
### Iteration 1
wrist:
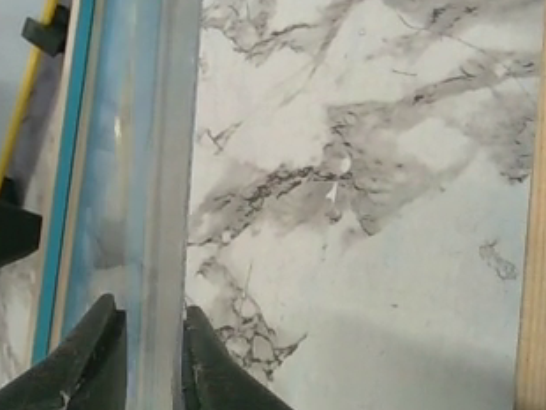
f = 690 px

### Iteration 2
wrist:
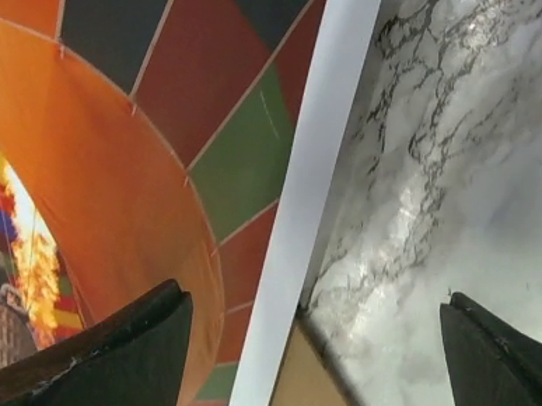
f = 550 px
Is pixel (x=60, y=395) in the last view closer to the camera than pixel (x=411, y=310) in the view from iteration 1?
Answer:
Yes
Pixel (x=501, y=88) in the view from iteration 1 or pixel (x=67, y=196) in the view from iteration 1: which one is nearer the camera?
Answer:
pixel (x=501, y=88) in the view from iteration 1
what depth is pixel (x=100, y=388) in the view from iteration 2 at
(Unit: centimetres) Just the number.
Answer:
9.5
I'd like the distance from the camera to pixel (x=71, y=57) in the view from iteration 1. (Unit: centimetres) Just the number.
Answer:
40.2
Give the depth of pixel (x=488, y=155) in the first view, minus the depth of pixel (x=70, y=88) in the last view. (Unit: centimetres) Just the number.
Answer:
-4.0
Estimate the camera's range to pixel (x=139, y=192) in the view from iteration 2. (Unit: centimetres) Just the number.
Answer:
20.9
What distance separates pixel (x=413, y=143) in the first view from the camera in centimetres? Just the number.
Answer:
18.9
